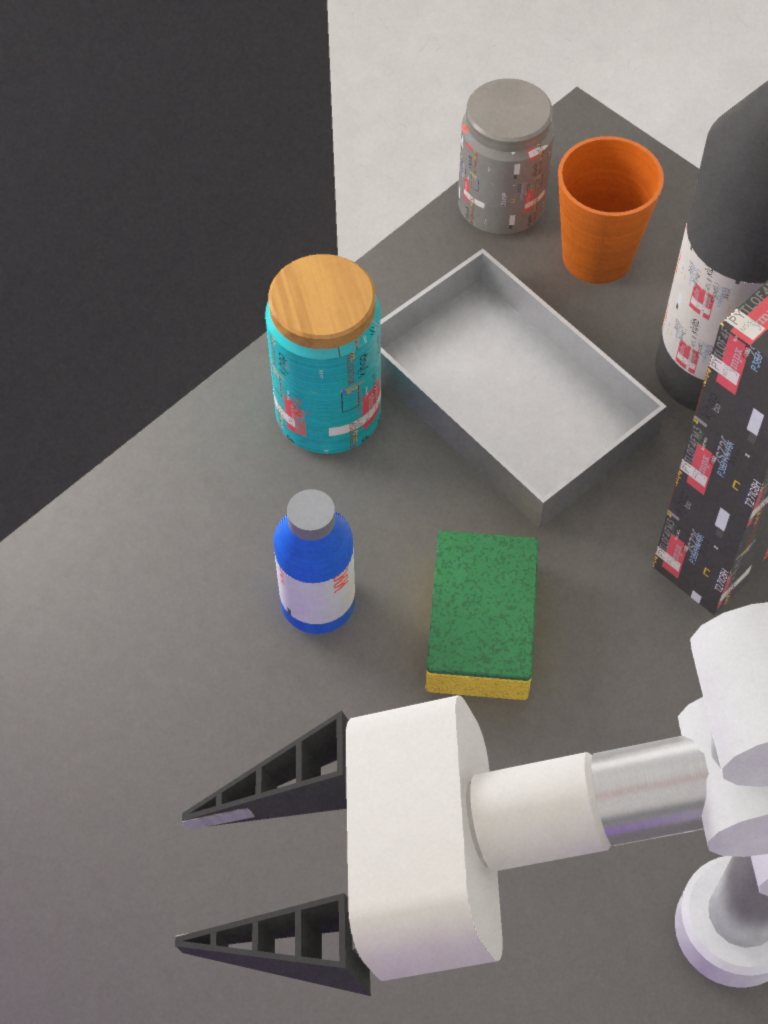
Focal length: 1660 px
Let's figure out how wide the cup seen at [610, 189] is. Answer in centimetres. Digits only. 7.2
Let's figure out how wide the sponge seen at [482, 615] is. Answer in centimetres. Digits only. 6.9
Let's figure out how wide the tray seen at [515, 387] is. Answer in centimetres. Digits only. 12.9
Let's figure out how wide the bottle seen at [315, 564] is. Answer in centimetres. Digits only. 5.0
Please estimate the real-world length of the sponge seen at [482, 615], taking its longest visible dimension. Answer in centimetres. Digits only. 11.1
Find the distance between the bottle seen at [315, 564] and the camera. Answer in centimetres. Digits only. 105.6
